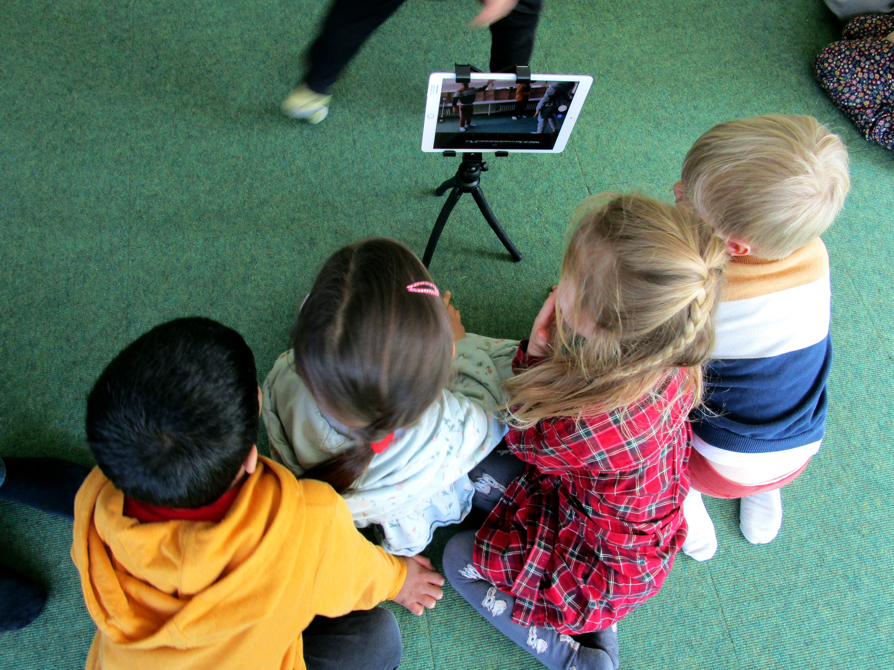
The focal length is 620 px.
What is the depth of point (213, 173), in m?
1.243
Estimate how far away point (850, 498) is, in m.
1.095
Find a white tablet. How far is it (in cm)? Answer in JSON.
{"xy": [502, 112], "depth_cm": 86.6}
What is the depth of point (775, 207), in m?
0.760
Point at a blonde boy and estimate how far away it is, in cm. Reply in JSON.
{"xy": [763, 314], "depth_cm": 79.0}
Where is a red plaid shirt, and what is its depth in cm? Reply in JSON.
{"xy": [589, 514], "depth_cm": 84.6}
